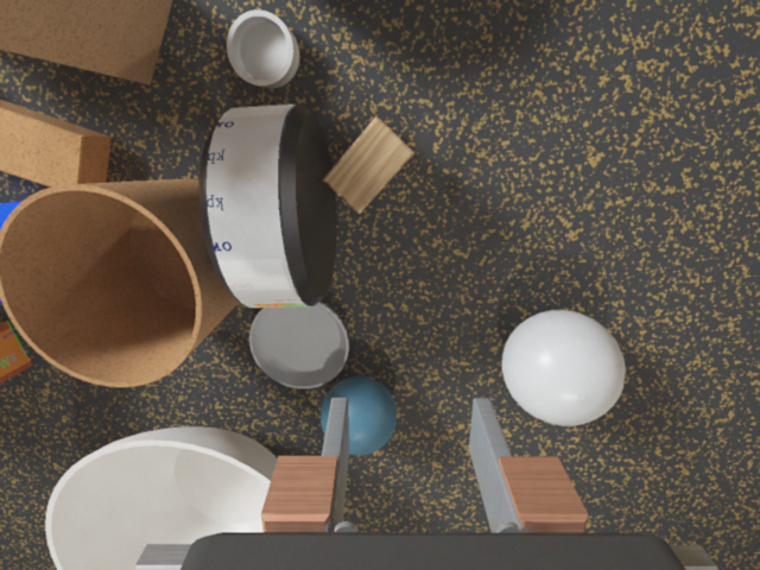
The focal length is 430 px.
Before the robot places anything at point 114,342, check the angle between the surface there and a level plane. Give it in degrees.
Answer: 87 degrees
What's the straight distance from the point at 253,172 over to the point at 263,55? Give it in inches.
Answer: 3.7 inches
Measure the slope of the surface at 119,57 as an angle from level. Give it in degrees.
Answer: 90 degrees
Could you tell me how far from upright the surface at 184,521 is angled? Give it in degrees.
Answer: 42 degrees
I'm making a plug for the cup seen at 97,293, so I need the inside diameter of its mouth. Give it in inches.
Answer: 3.1 inches
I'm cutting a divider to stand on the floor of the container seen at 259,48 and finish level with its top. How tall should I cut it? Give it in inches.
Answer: 0.4 inches
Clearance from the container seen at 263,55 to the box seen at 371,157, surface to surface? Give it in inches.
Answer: 1.9 inches
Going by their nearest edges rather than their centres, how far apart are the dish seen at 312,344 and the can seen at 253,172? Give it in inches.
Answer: 0.7 inches
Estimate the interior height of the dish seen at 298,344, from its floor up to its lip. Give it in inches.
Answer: 0.4 inches
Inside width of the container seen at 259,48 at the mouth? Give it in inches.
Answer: 1.0 inches
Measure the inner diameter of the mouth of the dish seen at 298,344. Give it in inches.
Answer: 2.1 inches
